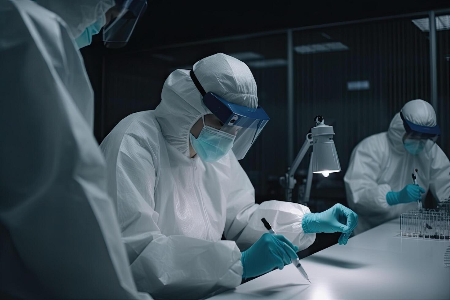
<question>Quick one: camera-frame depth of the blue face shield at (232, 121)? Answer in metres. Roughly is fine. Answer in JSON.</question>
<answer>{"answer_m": 1.5}</answer>
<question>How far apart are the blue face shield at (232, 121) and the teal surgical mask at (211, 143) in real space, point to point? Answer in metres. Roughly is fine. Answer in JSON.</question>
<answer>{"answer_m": 0.1}</answer>
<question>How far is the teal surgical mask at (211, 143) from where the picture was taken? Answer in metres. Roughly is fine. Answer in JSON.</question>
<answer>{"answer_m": 1.6}</answer>
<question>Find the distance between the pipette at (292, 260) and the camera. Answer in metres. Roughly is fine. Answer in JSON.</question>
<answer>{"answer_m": 1.3}</answer>
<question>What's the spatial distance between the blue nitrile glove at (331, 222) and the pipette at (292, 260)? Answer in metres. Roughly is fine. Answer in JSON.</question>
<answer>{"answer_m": 0.3}</answer>
